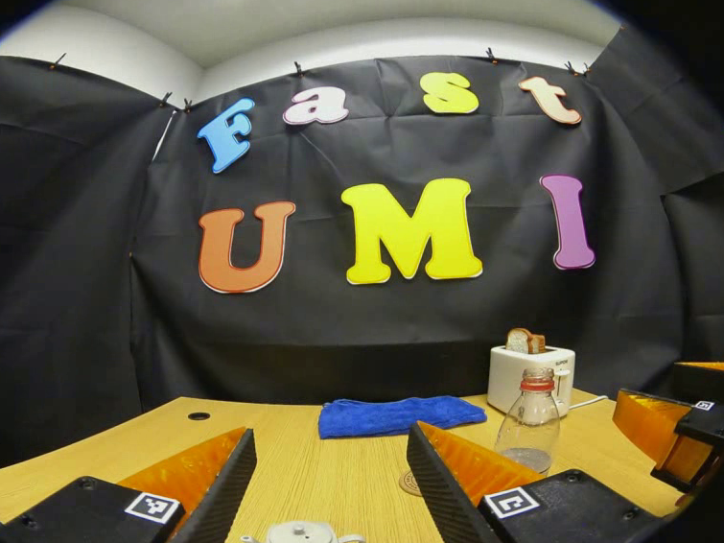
The blue cloth at (399, 414) appears at a camera distance of 52 cm.
In the real scene, the blue cloth at (399, 414) and point (544, 140) are separated by 92 cm, point to point.
The estimated depth of point (379, 201) from the camera is 74 cm.
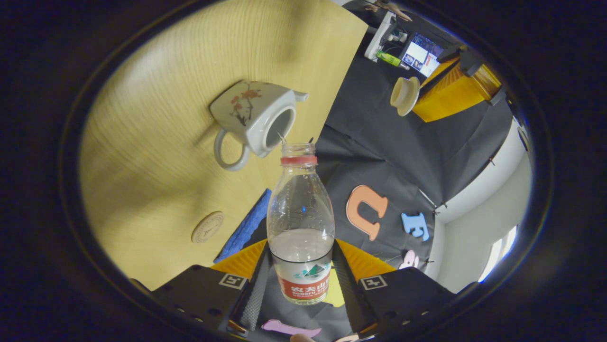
Point (302, 213) appears at a camera distance of 11 cm.
In the real scene, point (358, 255) and point (298, 216) are separated by 6 cm, point to point.
The estimated depth of point (313, 247) from the camera is 11 cm.
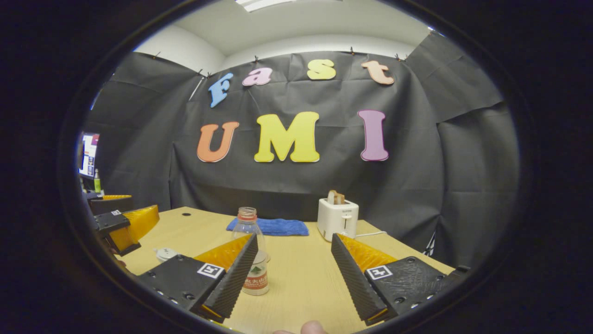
Point (287, 102) appears at a camera distance of 77 cm.
In the real scene, point (287, 102) and point (400, 162) are separated by 73 cm, point to point.
The estimated depth of point (201, 192) from the camera is 83 cm.
